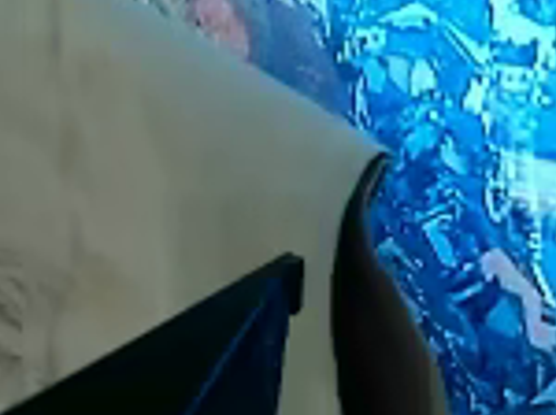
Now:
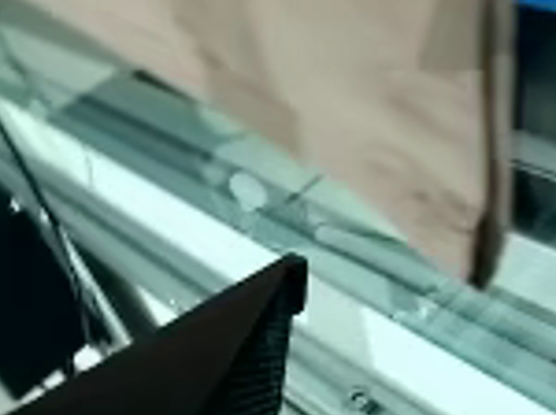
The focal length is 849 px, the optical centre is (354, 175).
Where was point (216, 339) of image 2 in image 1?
on the gripper
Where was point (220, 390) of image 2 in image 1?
on the gripper
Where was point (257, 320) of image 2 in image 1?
on the gripper
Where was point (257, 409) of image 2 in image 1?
on the gripper
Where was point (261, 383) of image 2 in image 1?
on the gripper
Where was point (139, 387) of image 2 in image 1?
on the gripper
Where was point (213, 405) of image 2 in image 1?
on the gripper
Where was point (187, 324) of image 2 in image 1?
on the gripper
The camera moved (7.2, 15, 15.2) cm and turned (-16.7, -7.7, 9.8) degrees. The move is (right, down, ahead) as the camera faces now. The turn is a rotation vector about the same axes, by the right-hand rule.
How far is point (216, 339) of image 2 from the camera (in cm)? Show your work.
Match in image 1: it moves with the camera, so can't triangulate
Depth: about 12.7 cm
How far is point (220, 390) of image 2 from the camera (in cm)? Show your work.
Match in image 1: it moves with the camera, so can't triangulate
Depth: about 12.2 cm
